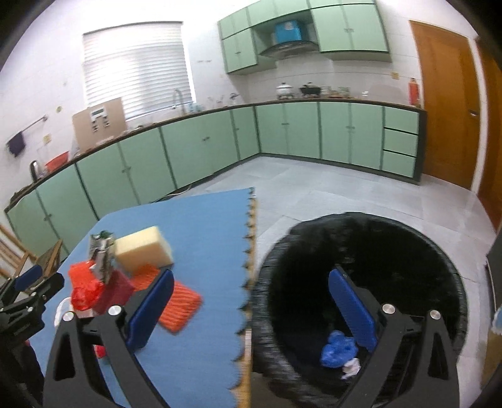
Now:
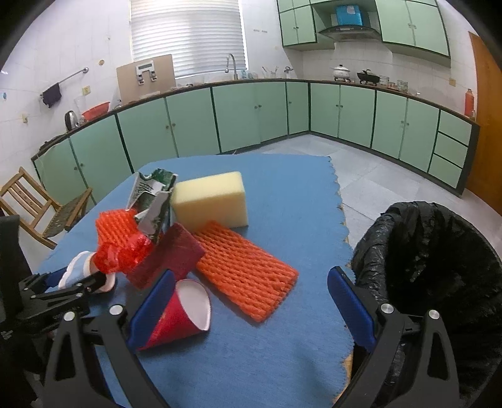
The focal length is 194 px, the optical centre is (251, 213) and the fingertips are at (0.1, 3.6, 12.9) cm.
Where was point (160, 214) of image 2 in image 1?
[103, 266]
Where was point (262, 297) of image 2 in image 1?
[174, 315]
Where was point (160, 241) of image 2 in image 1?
[109, 282]
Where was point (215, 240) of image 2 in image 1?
[147, 277]
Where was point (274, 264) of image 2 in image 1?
[181, 291]
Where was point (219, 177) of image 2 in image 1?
[143, 231]
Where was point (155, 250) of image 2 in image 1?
[106, 289]
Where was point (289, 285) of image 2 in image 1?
[193, 305]
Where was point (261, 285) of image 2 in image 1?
[174, 306]
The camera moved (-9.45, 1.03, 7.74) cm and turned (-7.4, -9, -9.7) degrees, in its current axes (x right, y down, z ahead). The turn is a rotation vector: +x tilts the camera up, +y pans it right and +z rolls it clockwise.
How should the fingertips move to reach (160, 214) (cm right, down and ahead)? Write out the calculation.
Match in image 1: (103, 266)
Lens distortion: too large to triangulate
Estimated depth ≈ 15.9 cm
Right of the camera ≈ -8.1 cm
Down from the camera ≈ 0.1 cm
Offset = (right, down, depth) − fingertips = (-8.1, 0.1, 15.9) − (0.1, 3.6, 12.9) = (-8.2, -3.5, 3.0) cm
If I closed now, would that point be between the fingertips? no
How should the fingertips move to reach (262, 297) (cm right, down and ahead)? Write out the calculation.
Match in image 1: (174, 315)
Lens distortion: too large to triangulate
Estimated depth ≈ 16.9 cm
Right of the camera ≈ 1.0 cm
Down from the camera ≈ 7.9 cm
Offset = (right, down, depth) − fingertips = (1.0, 7.9, 16.9) − (0.1, 3.6, 12.9) = (0.9, 4.3, 4.0) cm
If I closed now, would that point be between the fingertips? no
